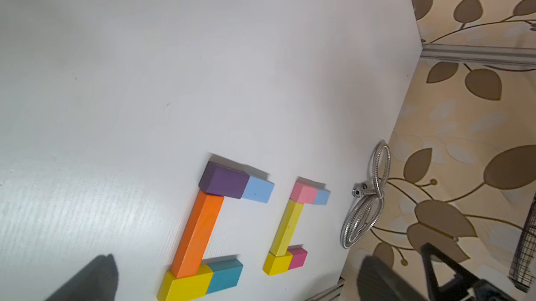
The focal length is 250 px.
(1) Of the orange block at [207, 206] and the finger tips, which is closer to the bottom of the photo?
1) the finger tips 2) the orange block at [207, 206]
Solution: 1) the finger tips
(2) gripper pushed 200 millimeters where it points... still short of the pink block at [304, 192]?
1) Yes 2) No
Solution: 1) Yes
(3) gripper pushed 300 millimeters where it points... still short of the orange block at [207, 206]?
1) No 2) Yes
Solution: 1) No
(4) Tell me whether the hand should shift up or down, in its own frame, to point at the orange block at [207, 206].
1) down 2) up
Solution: 1) down
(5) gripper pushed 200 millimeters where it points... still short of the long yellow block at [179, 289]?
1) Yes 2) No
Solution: 2) No
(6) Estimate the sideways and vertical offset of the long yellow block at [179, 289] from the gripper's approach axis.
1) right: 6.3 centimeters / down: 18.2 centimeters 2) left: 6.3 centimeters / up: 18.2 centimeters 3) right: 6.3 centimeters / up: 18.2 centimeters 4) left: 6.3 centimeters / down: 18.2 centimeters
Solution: 4) left: 6.3 centimeters / down: 18.2 centimeters
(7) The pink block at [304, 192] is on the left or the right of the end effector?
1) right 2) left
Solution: 1) right
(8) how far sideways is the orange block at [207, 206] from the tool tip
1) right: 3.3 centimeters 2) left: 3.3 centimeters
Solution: 2) left: 3.3 centimeters
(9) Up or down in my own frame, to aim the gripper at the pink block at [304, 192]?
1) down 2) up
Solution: 1) down
